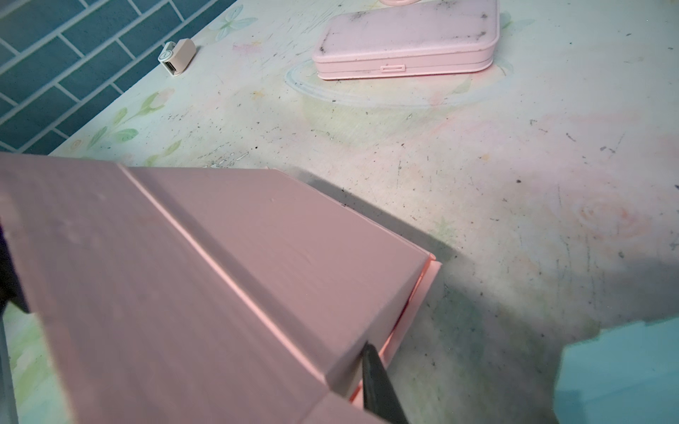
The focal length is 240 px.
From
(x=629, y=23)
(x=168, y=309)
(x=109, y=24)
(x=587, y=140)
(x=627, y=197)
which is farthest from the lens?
(x=109, y=24)

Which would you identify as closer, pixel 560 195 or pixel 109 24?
pixel 560 195

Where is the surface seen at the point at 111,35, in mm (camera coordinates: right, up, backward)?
(-435, 325, -447)

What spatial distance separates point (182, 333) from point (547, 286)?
0.203m

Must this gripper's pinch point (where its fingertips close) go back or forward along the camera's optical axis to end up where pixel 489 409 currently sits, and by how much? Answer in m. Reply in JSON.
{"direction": "forward", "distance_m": 0.045}

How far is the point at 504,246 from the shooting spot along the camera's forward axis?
17.6 centimetres

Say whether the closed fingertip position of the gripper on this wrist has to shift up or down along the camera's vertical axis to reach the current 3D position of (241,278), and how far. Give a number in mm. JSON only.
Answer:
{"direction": "up", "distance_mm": 31}

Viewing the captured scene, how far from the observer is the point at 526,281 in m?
0.163

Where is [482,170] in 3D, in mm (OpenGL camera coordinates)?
(118, 42, -207)

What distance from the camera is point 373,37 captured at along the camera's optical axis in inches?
10.91

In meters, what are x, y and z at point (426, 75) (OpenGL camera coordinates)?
(0.093, 0.156, -0.274)

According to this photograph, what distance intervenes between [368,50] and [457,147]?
0.148m

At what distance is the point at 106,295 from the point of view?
7.0 cm

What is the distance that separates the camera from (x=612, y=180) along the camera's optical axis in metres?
0.179

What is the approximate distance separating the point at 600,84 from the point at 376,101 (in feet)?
0.670

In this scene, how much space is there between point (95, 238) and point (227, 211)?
4.9 centimetres

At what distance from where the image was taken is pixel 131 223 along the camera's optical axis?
0.309 feet

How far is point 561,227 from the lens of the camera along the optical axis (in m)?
0.173

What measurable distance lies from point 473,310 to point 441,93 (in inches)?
8.22

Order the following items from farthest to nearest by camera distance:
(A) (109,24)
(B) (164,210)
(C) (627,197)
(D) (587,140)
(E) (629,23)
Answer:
(A) (109,24), (E) (629,23), (D) (587,140), (C) (627,197), (B) (164,210)

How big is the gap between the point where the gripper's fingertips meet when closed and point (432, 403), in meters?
0.092

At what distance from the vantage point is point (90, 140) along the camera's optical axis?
395 mm

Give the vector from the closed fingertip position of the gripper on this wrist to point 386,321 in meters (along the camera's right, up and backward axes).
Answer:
(0.020, 0.008, -0.016)

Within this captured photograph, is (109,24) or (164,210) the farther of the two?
(109,24)

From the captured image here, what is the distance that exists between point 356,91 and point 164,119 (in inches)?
11.90

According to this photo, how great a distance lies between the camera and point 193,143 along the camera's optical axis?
322 millimetres

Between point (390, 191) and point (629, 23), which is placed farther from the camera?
point (629, 23)
